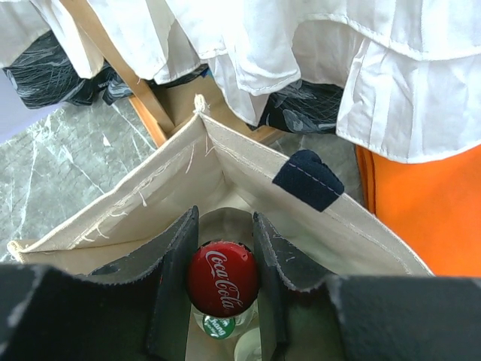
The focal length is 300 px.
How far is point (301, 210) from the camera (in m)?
0.21
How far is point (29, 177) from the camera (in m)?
0.43
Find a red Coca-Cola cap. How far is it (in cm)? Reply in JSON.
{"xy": [222, 277], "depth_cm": 10.5}
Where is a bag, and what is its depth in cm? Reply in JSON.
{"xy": [162, 183], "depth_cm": 21.0}
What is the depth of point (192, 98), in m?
0.45
